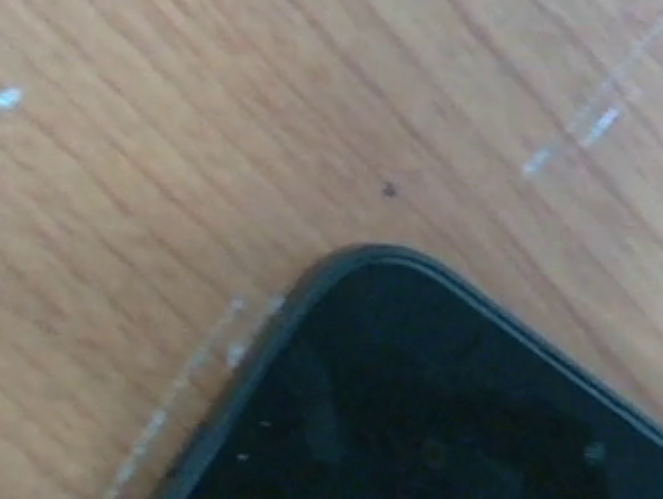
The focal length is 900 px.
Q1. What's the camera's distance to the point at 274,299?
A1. About 4.3 inches.

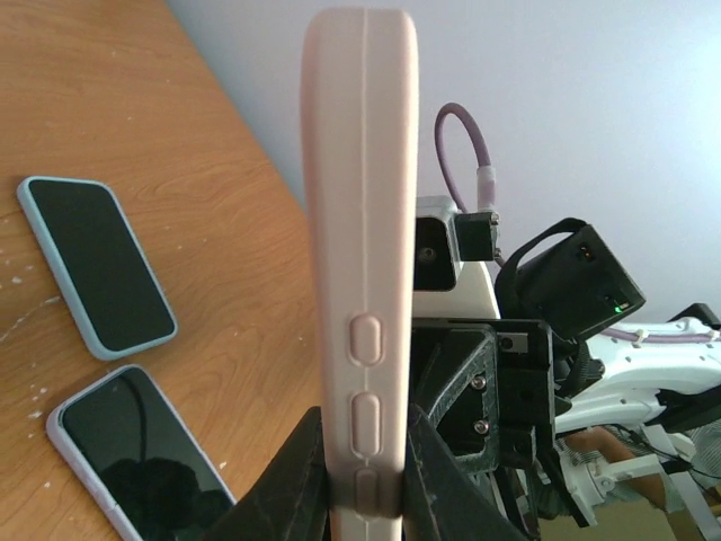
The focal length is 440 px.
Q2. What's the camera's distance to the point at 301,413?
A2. About 18.7 inches.

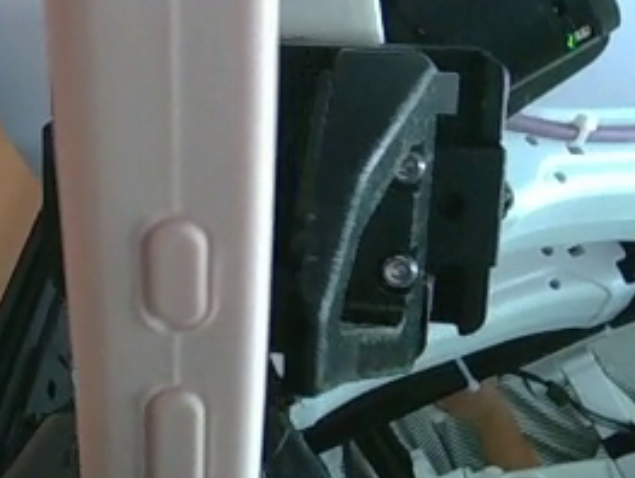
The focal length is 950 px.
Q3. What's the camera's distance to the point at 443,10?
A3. About 10.8 inches.

